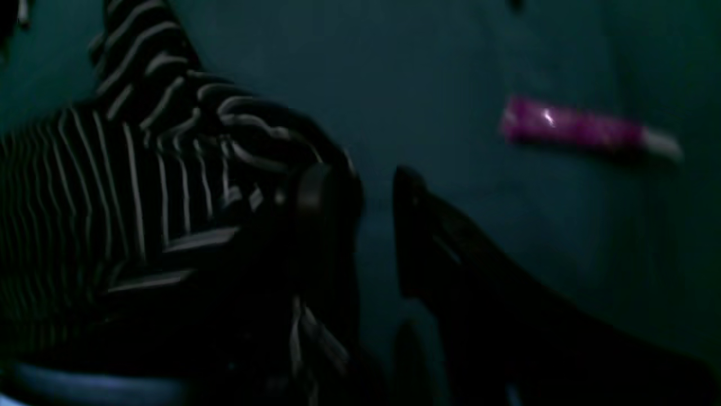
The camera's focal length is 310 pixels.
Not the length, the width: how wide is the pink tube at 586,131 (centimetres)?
2.1 centimetres
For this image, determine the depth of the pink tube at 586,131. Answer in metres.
0.181 metres
